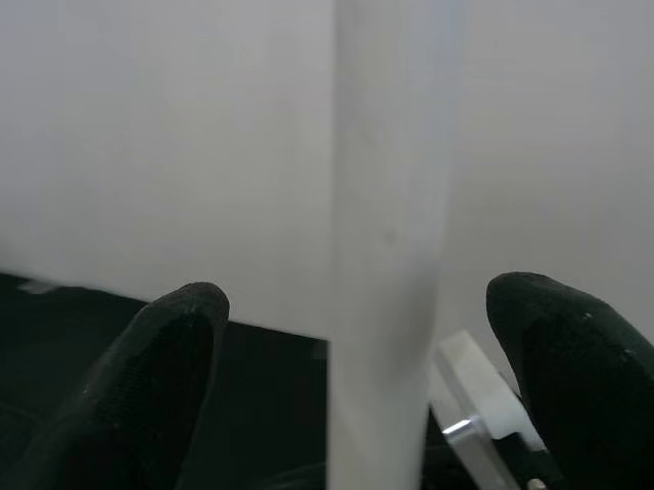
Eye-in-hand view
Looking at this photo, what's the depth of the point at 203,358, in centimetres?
8.2 cm.
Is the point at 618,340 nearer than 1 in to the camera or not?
No.
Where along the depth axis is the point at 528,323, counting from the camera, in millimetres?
82 mm.
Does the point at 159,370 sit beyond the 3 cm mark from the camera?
Yes.
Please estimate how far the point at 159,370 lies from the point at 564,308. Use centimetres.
7.1 cm.
